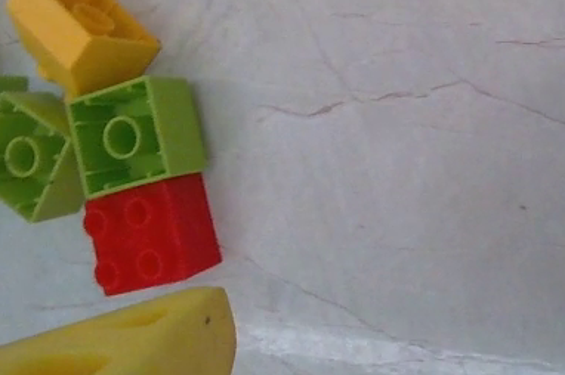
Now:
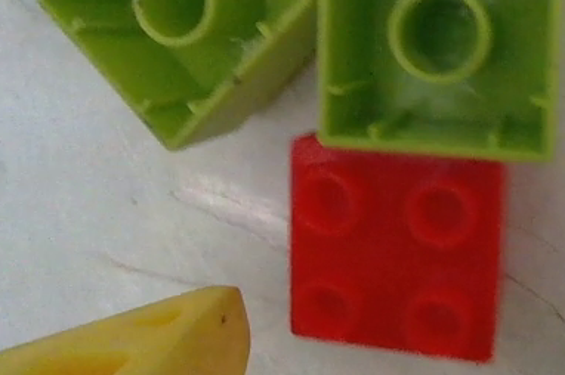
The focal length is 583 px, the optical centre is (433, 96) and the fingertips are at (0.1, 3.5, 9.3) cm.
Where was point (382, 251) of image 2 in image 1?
[123, 238]
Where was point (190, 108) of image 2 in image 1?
[36, 200]
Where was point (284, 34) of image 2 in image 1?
[64, 156]
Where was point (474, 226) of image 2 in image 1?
[152, 213]
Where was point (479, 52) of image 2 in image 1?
[138, 139]
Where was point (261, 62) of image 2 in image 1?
[60, 171]
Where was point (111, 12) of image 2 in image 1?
[0, 170]
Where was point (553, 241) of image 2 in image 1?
[234, 220]
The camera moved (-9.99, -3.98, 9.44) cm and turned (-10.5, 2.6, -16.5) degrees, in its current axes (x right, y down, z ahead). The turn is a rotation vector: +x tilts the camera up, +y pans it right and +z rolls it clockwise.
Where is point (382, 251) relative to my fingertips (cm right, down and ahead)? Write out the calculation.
Match in image 1: (123, 238)
Lens distortion: small
With the camera's turn undone = (123, 238) rotated by (10.5, -2.6, 16.5) degrees = (80, 34)
Shift in x = 80 − 382 = -302 px
Pixels from centre = 80 − 433 = -353 px
Depth = (focal length × move right − pixels from centre × move ahead) ÷ shift = (583 × (-9.99) − (-353) × 9.44) ÷ (-302) = (-5824.17 − (-3332.32)) ÷ (-302) = -2491.85 ÷ (-302) = 8.3 cm
Right of the camera = (x − centre x) × depth ÷ focal length = (382 − 433) × 8.3 ÷ 583 = -0.7 cm
Down from the camera = (y − centre y) × depth ÷ focal length = (251 − 96) × 8.3 ÷ 583 = 2.2 cm
Offset = (right, down, depth) − fingertips = (-0.7, 2.2, 8.3) − (0.1, 3.5, 9.3) = (-0.8, -1.3, -1.0) cm
Between the fingers? maybe
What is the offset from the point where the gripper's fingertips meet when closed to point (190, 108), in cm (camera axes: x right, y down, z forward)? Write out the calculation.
Match in image 1: (36, 200)
Lens distortion: small
With the camera's turn undone = (36, 200) rotated by (10.5, -2.6, 16.5) degrees = (-3, -29)
Shift in x = -3 − 190 = -193 px
Pixels from centre = -3 − 433 = -436 px
Depth = (focal length × move right − pixels from centre × move ahead) ÷ shift = (583 × (-9.99) − (-436) × 9.44) ÷ (-193) = (-5824.17 − (-4115.84)) ÷ (-193) = -1708.33 ÷ (-193) = 8.9 cm
Right of the camera = (x − centre x) × depth ÷ focal length = (190 − 433) × 8.9 ÷ 583 = -3.7 cm
Down from the camera = (y − centre y) × depth ÷ focal length = (108 − 96) × 8.9 ÷ 583 = 0.2 cm
Offset = (right, down, depth) − fingertips = (-3.7, 0.2, 8.9) − (0.1, 3.5, 9.3) = (-3.8, -3.3, -0.4) cm
Between the fingers? no
